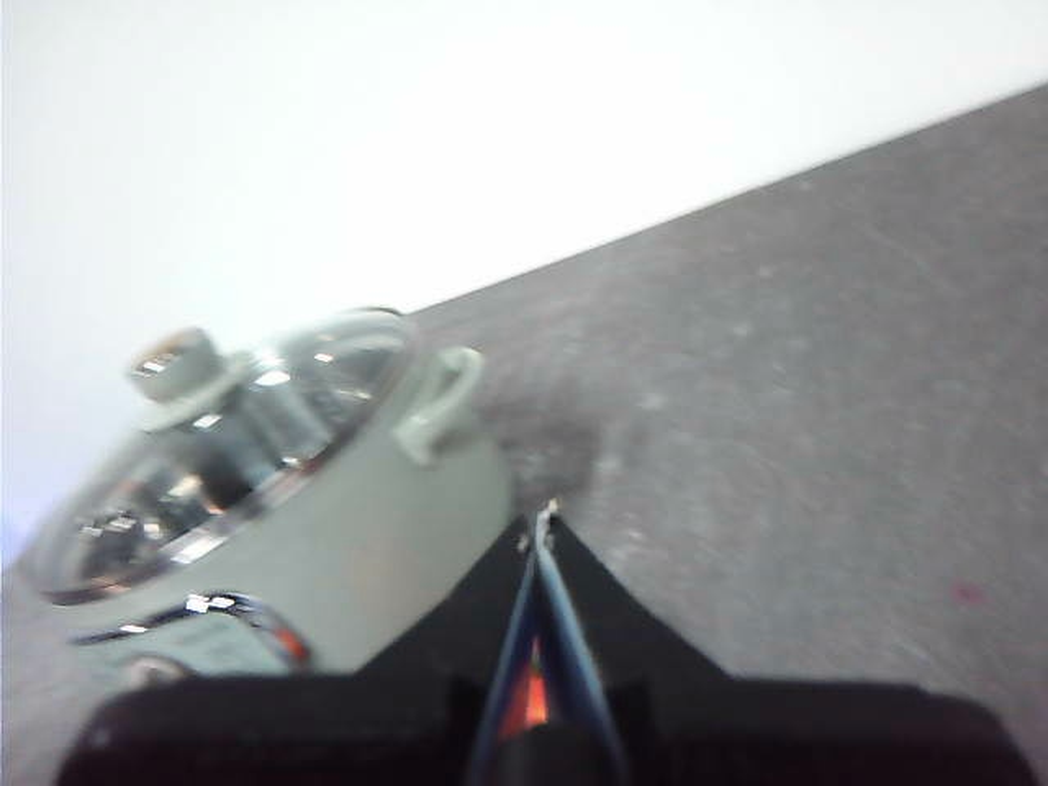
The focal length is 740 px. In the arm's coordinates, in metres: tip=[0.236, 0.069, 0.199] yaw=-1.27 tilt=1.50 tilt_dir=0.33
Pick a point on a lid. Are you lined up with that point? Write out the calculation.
Lid: at (230, 434)
Going straight down, the gripper lands: below the picture
Error right in the picture: about -0.213 m
Error up in the picture: about 0.266 m
Picture right, in the arm's axes = (cos(yaw), sin(yaw)) = (cos(-1.27), sin(-1.27)) = (0.296, -0.955)
Picture up, in the arm's axes = (-sin(yaw), cos(yaw)) = (0.955, 0.296)
Move = error right * picture right + error up * picture up = -0.213 * (0.296, -0.955) + 0.266 * (0.955, 0.296) = (0.191, 0.282) m
Target = tip + move = (0.236, 0.069) + (0.191, 0.282) = (0.427, 0.351) m
Length of the move = sqrt(0.191^2 + 0.282^2) = 0.341 m
Lined up (within 0.02 m)? 0.341 >= 0.02, so no
